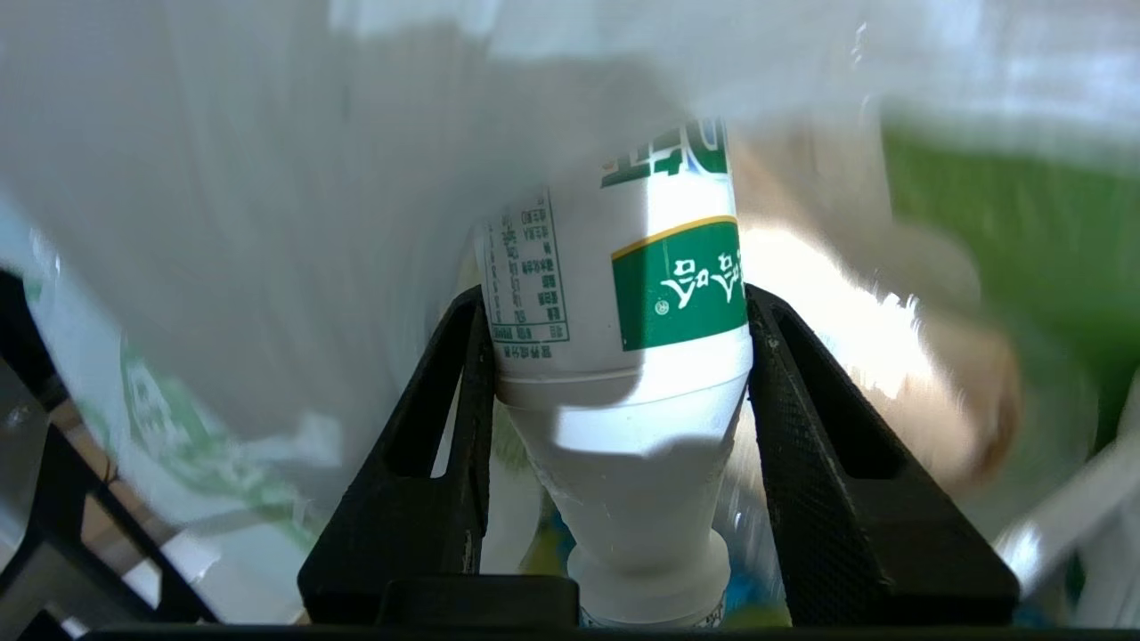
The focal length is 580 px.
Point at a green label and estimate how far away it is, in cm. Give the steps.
Location: (679, 283)
Edges: (671, 230), (687, 339)
Size in pixels = sqrt((687 - 671)^2 + (339 - 230)^2) = 110 px
Actual size ≈ 1.9 cm
Depth = focal length * actual size / size in pixels = 580 * 1.9 / 110 = 10.0 cm
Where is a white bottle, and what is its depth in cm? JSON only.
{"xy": [607, 255], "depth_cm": 9.8}
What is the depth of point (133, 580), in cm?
35.6
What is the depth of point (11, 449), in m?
0.346
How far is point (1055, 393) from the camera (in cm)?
16.0
